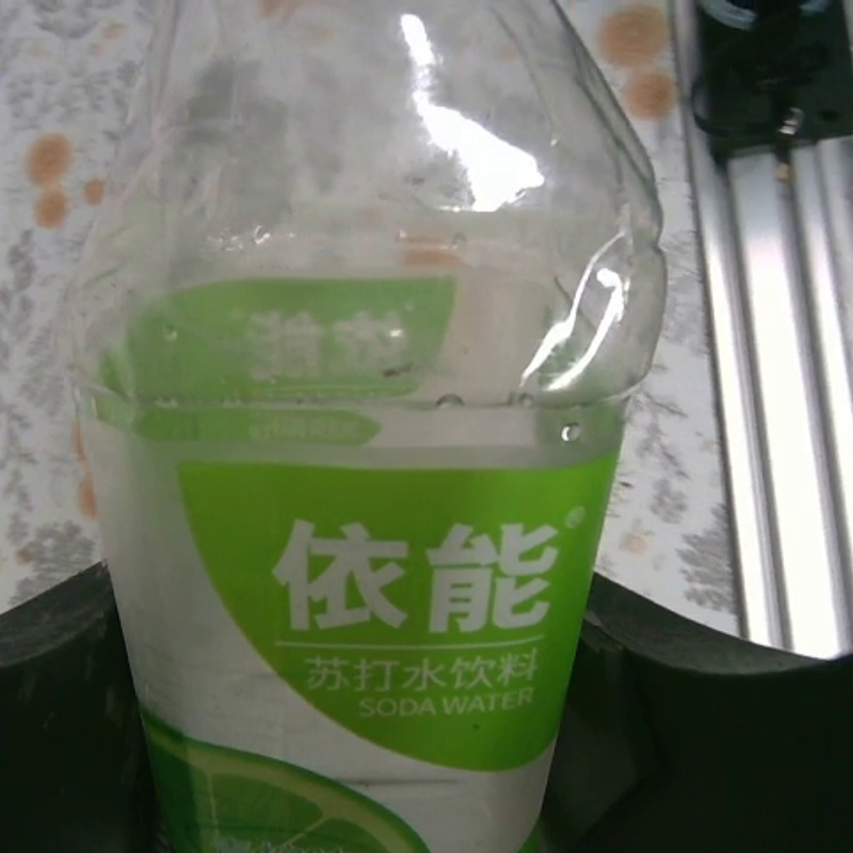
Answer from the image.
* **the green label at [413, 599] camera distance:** 2.6 in.
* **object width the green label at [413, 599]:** 1.4 in.
